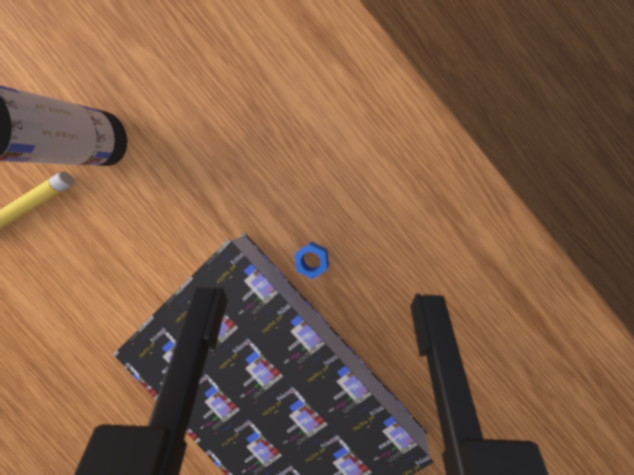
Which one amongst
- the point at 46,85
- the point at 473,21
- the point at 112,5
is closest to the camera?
the point at 112,5

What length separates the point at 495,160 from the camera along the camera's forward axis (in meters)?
1.01

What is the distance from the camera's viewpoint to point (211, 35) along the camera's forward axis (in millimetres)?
253

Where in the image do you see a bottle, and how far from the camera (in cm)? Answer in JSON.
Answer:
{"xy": [57, 131], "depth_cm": 22.0}

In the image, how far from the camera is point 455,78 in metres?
0.99

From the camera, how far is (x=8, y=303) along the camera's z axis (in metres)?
0.34

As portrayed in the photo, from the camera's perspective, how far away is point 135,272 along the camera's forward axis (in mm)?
307

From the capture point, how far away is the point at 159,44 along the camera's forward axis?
261 millimetres

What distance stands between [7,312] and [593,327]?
0.56 m

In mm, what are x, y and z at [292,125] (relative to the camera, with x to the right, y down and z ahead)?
(-20, -91, 254)

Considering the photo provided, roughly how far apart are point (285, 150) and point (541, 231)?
0.21 metres

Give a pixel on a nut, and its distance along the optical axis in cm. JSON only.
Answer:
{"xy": [308, 268], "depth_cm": 26.7}

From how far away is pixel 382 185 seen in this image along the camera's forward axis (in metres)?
0.25

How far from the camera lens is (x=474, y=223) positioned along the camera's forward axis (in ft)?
0.80

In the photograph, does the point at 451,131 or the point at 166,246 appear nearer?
the point at 451,131

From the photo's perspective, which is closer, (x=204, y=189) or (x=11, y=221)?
(x=204, y=189)

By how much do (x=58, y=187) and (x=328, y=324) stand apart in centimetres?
27.7

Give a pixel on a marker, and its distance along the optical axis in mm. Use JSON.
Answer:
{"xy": [36, 198], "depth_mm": 295}

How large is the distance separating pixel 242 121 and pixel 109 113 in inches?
4.82

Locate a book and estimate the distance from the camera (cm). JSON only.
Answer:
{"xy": [277, 380], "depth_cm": 26.4}

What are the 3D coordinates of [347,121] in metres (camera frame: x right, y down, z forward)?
(0.024, -0.091, 0.246)
